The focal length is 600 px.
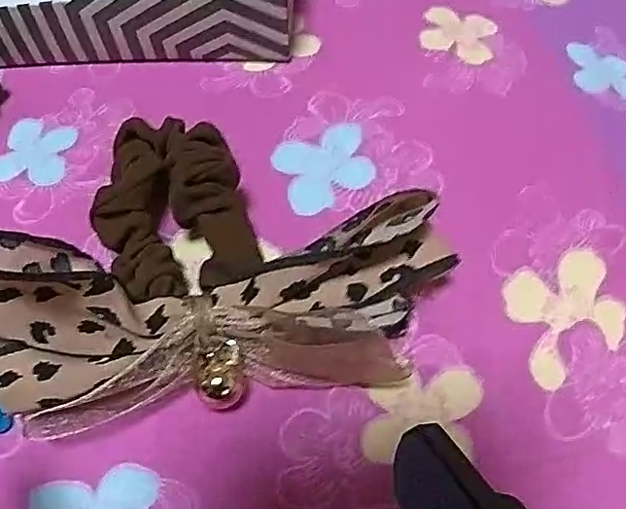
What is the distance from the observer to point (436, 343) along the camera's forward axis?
0.580 feet

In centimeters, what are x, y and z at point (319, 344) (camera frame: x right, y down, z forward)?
(0.2, 2.4, 16.4)

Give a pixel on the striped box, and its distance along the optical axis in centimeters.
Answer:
(30, 35), 23.4 centimeters

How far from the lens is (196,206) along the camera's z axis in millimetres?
182

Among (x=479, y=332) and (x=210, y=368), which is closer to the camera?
(x=210, y=368)

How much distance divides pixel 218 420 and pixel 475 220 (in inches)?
4.23

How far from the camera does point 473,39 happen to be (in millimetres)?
255

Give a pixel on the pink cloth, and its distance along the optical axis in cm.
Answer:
(613, 152), 21.9 cm

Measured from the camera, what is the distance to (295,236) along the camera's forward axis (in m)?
0.197

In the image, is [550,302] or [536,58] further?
[536,58]

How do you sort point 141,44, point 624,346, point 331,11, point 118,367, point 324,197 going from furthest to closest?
1. point 331,11
2. point 141,44
3. point 324,197
4. point 624,346
5. point 118,367

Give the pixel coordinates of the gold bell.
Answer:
(215, 390)

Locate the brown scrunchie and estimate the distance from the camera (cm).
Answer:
(176, 191), 18.3 cm

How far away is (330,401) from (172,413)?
0.148 ft

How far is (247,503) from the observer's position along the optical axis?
0.494ft

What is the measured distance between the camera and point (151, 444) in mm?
159

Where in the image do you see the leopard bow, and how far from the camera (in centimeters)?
(186, 317), 16.0 centimeters

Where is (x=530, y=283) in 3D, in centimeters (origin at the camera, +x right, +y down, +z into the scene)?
(7.2, 0.9, 18.8)

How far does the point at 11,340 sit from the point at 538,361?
152 millimetres

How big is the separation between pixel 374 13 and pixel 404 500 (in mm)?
221

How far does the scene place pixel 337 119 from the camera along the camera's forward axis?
0.227 metres

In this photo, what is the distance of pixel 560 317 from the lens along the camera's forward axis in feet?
0.593
